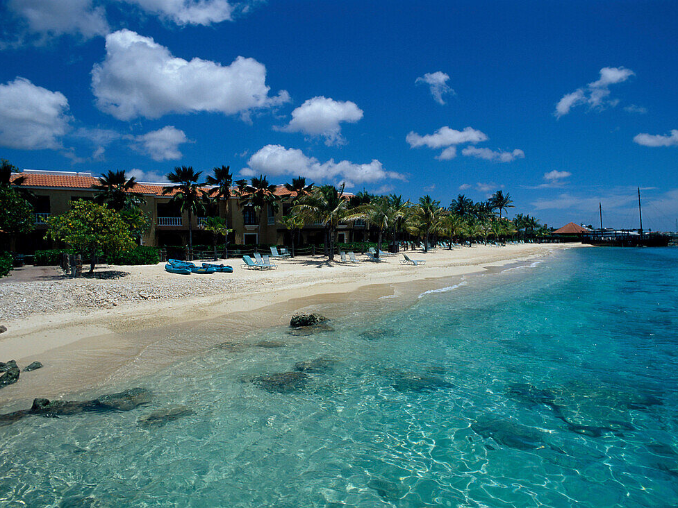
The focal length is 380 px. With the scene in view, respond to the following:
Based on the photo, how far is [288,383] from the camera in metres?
7.78

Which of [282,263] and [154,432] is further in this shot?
[282,263]

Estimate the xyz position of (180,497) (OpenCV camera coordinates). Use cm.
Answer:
(-194, 298, 468)

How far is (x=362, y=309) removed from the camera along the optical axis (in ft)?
49.3

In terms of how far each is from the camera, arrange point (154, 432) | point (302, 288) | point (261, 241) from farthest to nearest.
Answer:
1. point (261, 241)
2. point (302, 288)
3. point (154, 432)

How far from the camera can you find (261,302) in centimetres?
1586

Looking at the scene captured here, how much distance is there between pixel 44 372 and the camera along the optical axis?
321 inches

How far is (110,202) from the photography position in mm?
29439

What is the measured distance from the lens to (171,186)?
34041 mm

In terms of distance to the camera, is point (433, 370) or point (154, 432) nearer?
point (154, 432)

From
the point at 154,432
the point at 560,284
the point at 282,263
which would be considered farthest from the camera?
the point at 282,263

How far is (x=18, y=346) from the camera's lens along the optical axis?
9.52 m

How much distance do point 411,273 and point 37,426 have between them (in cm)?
2338

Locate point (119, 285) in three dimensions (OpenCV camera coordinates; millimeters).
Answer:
(-8855, 1283, 15525)

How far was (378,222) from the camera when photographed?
36178mm

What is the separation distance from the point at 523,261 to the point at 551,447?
132 feet

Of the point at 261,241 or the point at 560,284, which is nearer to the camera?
the point at 560,284

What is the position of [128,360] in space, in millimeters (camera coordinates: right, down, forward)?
(-4886, 2478, 8901)

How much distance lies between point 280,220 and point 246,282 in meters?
18.5

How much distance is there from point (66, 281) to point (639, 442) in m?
18.6

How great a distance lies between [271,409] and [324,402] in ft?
3.13

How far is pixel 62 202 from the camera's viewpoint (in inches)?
1229

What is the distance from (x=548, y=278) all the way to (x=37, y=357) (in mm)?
27655
